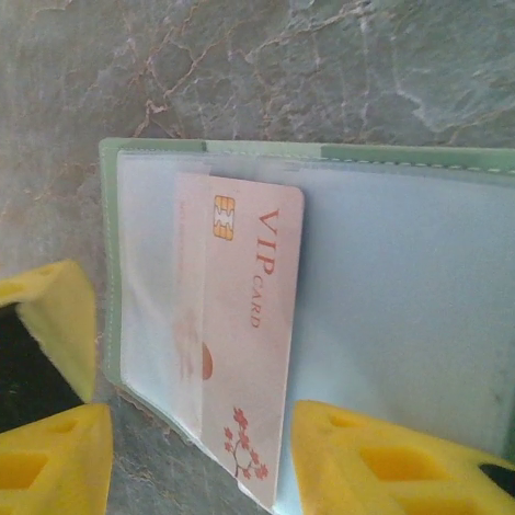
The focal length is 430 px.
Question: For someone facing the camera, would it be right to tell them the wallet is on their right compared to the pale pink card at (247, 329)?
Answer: No.

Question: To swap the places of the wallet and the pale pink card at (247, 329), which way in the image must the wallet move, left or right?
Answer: Left.

